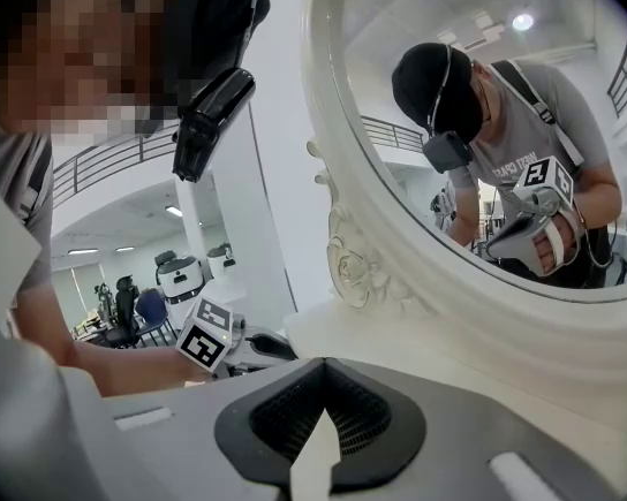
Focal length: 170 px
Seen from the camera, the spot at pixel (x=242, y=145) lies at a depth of 0.872m.
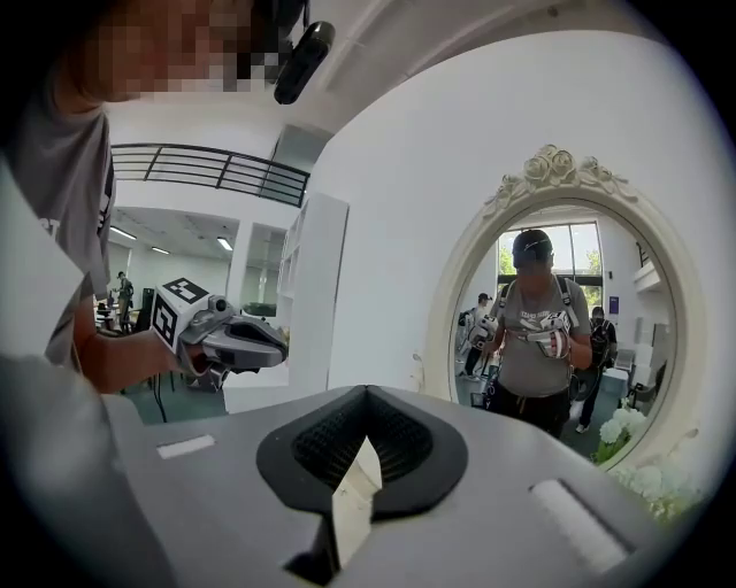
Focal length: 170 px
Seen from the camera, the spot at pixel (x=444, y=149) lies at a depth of 0.457m.
